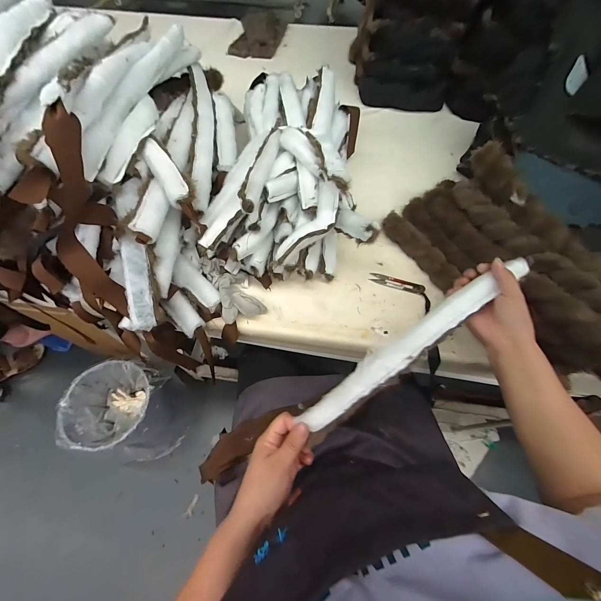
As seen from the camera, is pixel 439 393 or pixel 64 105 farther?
pixel 439 393

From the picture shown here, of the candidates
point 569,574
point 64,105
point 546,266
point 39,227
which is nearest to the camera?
point 569,574

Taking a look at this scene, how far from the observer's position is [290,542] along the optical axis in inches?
10.24

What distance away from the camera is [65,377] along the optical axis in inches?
52.73

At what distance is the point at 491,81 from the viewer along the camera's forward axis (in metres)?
0.653

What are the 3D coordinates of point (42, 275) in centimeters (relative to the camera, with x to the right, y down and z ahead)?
(-36.0, -3.5, 39.2)

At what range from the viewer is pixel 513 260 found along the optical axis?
403 millimetres

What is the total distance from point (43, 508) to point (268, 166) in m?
1.674

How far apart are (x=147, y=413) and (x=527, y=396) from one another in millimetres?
947

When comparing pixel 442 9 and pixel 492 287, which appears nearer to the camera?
pixel 492 287

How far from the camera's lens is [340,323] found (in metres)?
0.486

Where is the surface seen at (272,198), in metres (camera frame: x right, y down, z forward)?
(-0.045, -0.165, 0.456)

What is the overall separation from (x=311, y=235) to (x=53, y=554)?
5.405 feet

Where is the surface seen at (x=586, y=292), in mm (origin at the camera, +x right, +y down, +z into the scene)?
(446, -12, 439)

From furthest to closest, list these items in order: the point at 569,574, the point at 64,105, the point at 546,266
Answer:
the point at 546,266 → the point at 64,105 → the point at 569,574

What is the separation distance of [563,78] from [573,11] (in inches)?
4.93

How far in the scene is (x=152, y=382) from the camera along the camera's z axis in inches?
36.25

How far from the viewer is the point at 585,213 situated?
0.526 meters

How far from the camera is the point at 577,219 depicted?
0.547 m

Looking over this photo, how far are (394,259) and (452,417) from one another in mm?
830

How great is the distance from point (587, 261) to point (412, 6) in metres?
0.717

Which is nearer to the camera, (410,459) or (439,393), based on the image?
(410,459)

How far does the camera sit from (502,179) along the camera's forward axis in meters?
0.470
